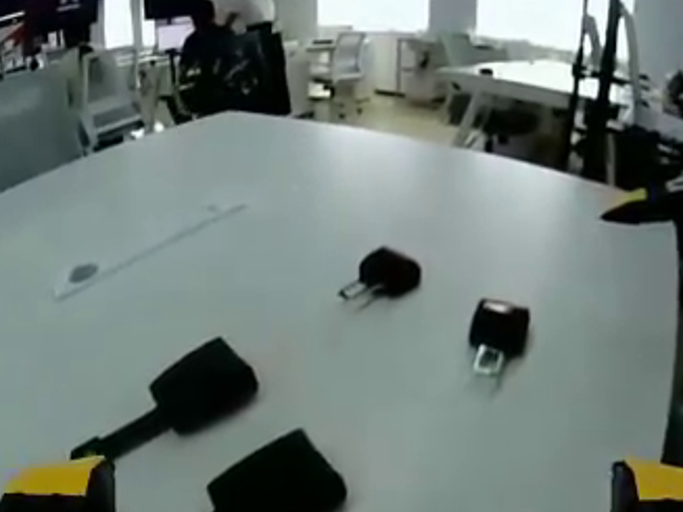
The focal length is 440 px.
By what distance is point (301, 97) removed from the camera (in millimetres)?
4006

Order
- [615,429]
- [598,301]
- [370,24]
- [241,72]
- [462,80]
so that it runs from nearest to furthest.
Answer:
[615,429] < [598,301] < [462,80] < [241,72] < [370,24]

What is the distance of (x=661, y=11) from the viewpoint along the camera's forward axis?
2.987 m

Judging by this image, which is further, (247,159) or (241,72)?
(241,72)

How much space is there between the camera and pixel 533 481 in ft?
0.801

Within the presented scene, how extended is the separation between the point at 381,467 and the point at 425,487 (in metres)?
0.033

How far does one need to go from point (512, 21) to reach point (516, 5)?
196 mm

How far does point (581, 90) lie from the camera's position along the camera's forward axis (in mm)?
1661

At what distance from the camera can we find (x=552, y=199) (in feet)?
2.055

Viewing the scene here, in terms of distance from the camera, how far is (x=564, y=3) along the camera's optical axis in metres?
3.539

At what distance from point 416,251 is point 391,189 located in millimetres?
187

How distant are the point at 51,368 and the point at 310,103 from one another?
4.069 meters

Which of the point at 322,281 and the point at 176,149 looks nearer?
the point at 322,281

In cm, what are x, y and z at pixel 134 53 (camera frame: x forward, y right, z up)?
(248.9, -138.5, 133.5)

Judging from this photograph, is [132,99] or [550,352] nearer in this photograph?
[550,352]

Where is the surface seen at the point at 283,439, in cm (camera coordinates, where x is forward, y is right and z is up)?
(25.3, -3.6, -11.2)

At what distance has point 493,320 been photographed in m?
0.352

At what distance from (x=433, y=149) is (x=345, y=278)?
0.478 meters

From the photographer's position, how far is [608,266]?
0.462 m

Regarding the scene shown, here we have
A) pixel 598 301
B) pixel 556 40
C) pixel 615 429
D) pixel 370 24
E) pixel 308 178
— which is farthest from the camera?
pixel 370 24

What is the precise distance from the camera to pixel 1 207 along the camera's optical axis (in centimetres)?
68.3

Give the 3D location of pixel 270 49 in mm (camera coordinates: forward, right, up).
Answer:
(2974, -532, 1515)

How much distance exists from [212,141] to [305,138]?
0.712ft
